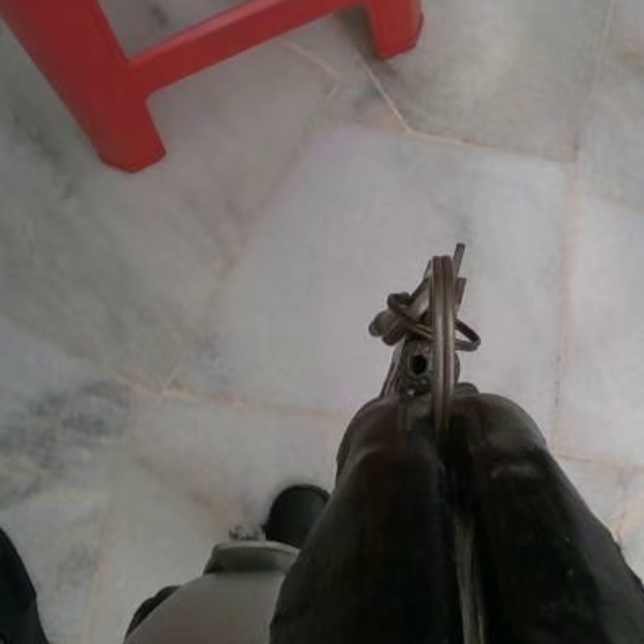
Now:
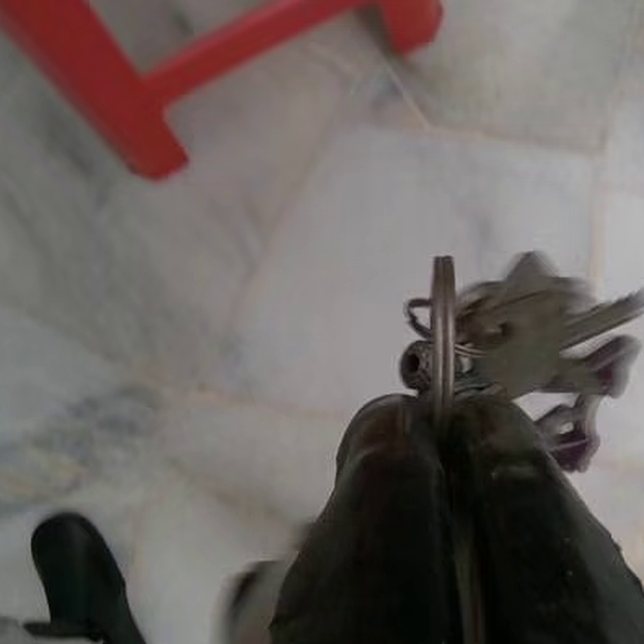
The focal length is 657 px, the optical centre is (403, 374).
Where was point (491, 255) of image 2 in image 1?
[469, 257]
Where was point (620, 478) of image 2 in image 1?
[593, 474]
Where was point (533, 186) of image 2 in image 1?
[510, 191]
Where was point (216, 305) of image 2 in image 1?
[191, 301]
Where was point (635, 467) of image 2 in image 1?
[606, 463]
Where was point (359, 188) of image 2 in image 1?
[339, 187]
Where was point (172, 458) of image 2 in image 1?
[142, 458]
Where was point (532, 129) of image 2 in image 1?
[508, 136]
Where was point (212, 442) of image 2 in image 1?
[186, 441]
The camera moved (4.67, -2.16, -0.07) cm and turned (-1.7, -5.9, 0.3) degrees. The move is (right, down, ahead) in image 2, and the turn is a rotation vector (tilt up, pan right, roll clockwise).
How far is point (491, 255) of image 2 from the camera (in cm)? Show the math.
Match in image 1: (469, 257)
Lens distortion: small
With the camera's turn undone = (469, 257) rotated by (1.7, 5.9, -0.3) degrees = (538, 234)
Shift in x = 538 − 491 = 47 px
Pixels from centre = 538 − 403 = 135 px
Depth = (focal length × move right − pixels from centre × move ahead) / shift = (657 × 4.67 − 135 × (-0.07)) / 47 = (3068.19 − (-9.45)) / 47 = 3077.64 / 47 = 65.5 cm
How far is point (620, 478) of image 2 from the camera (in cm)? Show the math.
Match in image 1: (593, 474)
Lens distortion: small
With the camera's turn undone = (593, 474) rotated by (1.7, 5.9, -0.3) degrees = (668, 456)
Shift in x = 668 − 620 = 48 px
Pixels from centre = 668 − 403 = 265 px
Depth = (focal length × move right − pixels from centre × move ahead) / shift = (657 × 4.67 − 265 × (-0.07)) / 48 = (3068.19 − (-18.55)) / 48 = 3086.74 / 48 = 64.3 cm
